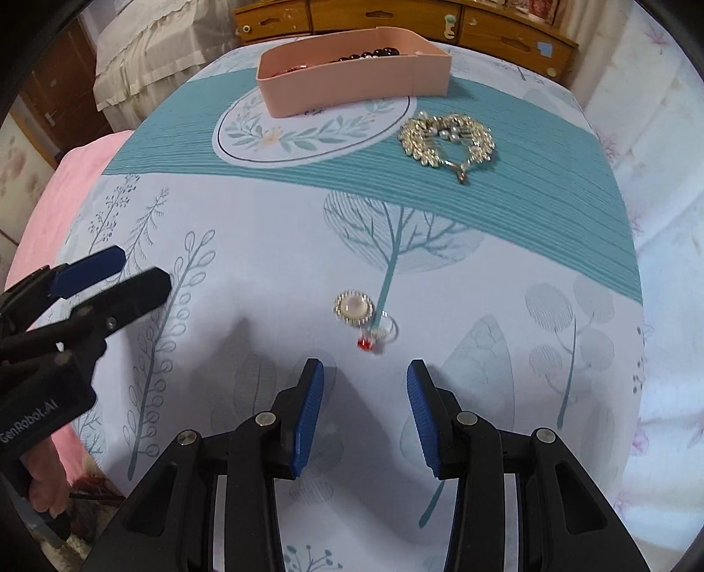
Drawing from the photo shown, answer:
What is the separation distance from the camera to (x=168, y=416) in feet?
0.408

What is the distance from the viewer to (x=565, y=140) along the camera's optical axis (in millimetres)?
186

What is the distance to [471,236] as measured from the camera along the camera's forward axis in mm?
150

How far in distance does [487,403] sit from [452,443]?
0.208 feet

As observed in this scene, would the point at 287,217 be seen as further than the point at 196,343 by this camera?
Yes

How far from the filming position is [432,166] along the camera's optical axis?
16.9 centimetres

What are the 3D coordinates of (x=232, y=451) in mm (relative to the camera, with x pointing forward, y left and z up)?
(62, 37, -42)

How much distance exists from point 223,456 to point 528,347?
0.493ft

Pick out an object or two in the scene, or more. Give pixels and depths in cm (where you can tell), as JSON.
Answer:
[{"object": "red bead", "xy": [364, 343], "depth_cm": 13.0}, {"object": "pink tray", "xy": [352, 84], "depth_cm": 18.1}, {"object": "gold leaf necklace", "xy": [447, 141]}]

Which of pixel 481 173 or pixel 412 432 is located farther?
pixel 481 173

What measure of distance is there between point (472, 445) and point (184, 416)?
0.153 m

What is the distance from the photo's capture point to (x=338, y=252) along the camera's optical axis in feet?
0.493

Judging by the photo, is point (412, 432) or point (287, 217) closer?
point (412, 432)

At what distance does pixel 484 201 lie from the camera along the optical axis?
15.9 centimetres

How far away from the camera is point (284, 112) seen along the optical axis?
19.4 centimetres

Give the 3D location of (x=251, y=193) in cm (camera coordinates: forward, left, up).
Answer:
(17.0, 8.0, 7.8)

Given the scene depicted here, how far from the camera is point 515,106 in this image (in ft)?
0.662

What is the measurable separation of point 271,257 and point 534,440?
0.512 feet
